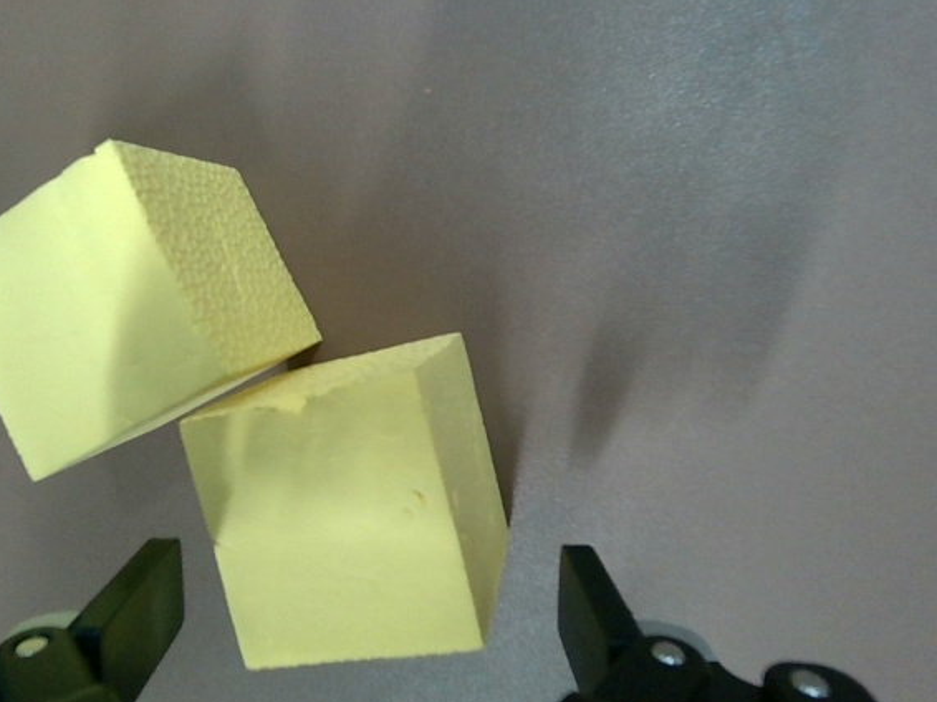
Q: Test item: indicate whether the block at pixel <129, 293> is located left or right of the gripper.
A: Left.
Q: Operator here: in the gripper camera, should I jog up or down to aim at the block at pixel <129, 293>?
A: Up.
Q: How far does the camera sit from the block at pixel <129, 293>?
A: Roughly 5.7 inches.
